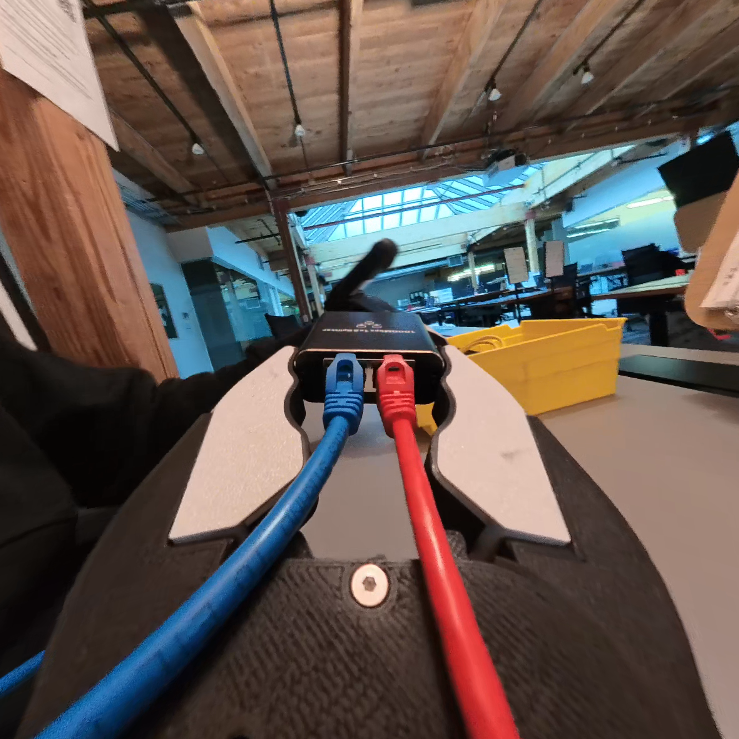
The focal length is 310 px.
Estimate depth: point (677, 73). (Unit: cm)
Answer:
About 442.2 centimetres.
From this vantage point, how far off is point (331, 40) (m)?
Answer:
Maybe 2.898 metres.
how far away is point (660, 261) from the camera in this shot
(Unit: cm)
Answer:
About 353.1 centimetres from the camera.
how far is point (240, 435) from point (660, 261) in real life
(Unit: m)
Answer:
Around 4.962 metres.
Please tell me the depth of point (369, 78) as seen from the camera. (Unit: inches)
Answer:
About 136.5 inches from the camera.
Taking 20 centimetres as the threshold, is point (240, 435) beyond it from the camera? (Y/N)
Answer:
N.
